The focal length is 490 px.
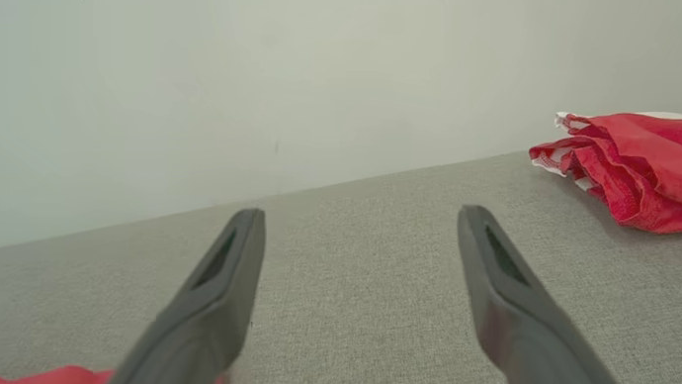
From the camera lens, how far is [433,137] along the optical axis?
66.8 centimetres

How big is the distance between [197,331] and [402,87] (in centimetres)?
59.4

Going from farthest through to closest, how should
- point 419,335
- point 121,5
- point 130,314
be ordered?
point 121,5 → point 130,314 → point 419,335

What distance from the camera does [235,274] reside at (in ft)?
0.297

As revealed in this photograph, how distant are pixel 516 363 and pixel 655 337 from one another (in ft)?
0.712

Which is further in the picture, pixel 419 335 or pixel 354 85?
pixel 354 85

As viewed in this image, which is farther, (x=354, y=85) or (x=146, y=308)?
(x=354, y=85)

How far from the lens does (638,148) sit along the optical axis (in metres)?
0.315

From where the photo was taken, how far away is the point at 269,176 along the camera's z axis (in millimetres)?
711

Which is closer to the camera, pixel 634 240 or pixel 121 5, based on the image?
pixel 634 240

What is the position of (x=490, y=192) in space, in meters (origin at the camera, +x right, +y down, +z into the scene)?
(0.129, 0.001, 0.411)

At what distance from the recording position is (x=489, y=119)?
2.134ft

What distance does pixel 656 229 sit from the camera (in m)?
0.297

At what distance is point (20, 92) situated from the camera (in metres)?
0.688

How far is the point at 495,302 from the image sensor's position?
3.33 inches

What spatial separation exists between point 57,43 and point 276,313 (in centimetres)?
54.2

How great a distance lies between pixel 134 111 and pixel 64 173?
155 millimetres

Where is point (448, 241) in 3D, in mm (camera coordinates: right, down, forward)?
(79, 37, 353)

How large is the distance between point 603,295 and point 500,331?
229mm

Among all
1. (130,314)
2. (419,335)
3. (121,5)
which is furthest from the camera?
(121,5)

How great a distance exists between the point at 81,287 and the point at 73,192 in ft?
1.262

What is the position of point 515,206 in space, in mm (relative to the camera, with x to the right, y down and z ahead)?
(140, 12, 382)

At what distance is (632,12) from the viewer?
57.9 centimetres
